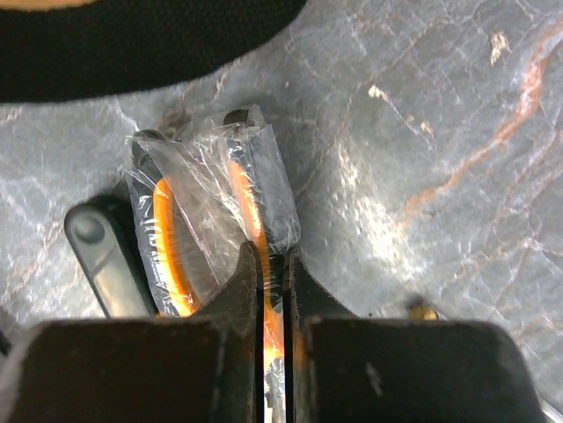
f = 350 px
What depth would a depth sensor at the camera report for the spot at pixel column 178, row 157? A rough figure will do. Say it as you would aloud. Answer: One hundred thirty-five millimetres
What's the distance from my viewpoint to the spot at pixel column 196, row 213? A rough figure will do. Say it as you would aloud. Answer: One hundred thirty-eight millimetres
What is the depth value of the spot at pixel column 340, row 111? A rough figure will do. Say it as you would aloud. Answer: One hundred forty millimetres
